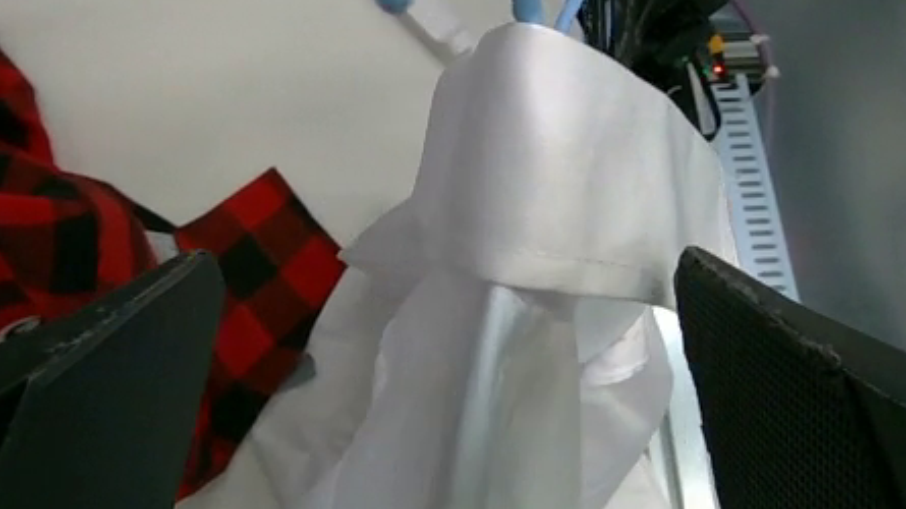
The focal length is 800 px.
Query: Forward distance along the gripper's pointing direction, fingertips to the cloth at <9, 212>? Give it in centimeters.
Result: 9.1 centimeters.
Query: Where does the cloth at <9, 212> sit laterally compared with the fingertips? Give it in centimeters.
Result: Left: 15.8 centimeters.
